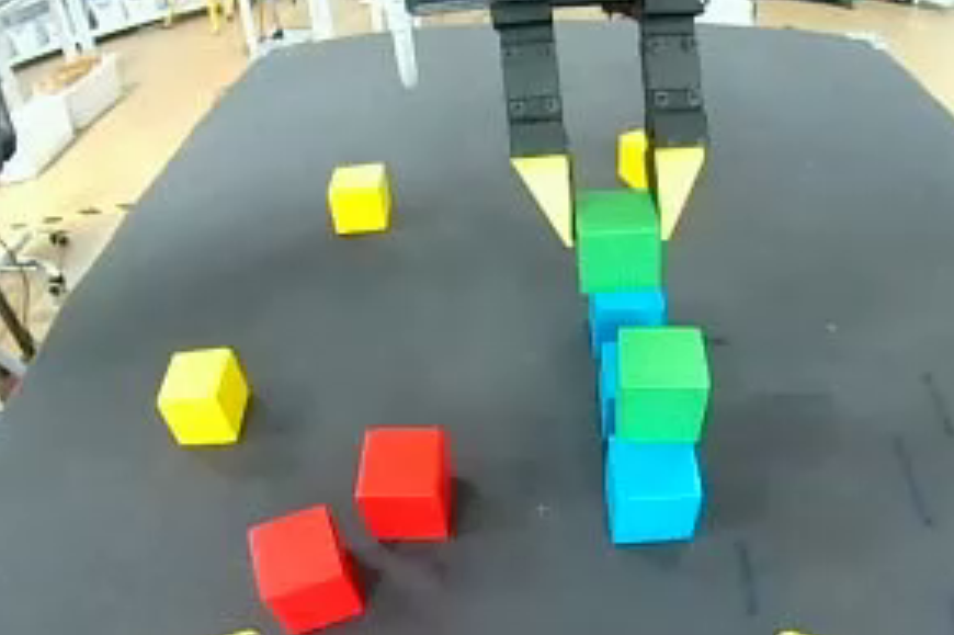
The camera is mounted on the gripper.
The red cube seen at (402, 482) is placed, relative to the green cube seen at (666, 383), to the left in this shot.
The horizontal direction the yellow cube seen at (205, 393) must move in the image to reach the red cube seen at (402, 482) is right.
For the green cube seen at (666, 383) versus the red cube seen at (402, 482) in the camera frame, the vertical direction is up.
